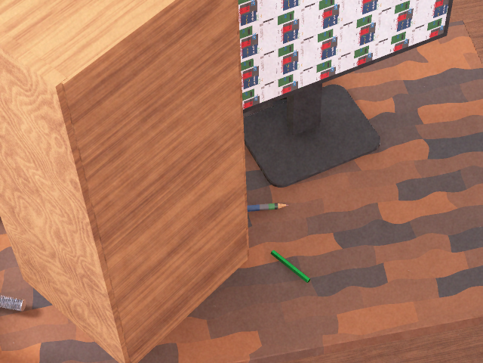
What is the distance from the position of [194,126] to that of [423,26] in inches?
23.60

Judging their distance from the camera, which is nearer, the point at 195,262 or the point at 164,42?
the point at 164,42

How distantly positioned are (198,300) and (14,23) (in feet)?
2.147

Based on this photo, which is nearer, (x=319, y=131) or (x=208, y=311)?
(x=208, y=311)

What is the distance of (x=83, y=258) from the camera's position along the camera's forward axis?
1.424 m

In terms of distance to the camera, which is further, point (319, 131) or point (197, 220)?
point (319, 131)

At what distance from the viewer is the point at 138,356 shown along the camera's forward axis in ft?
5.330

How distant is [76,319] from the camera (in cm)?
165.3

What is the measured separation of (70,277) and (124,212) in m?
0.222

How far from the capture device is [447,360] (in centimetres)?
248.1

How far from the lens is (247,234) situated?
1.697 metres

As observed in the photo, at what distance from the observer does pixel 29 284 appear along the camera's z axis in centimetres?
172.5

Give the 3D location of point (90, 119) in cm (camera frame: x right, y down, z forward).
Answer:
(-16.9, -6.9, 118.6)

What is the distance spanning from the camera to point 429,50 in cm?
201.2

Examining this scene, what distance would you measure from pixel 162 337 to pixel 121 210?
37.3 cm

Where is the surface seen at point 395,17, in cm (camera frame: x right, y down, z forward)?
(25.5, -27.1, 174.7)

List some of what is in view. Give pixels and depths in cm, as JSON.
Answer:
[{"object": "monitor", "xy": [312, 57], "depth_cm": 172.9}]

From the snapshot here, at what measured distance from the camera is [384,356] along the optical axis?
8.175ft
